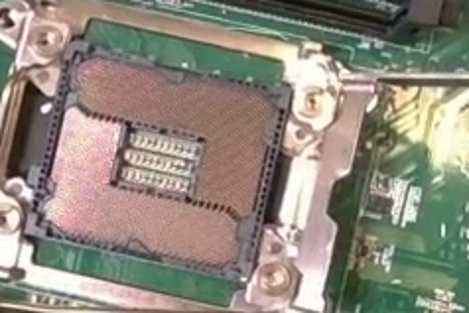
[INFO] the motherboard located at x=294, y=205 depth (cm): 19.5
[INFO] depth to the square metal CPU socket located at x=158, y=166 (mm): 201
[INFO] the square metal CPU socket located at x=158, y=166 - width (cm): 6.0
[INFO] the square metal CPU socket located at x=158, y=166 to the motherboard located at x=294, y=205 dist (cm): 3.6
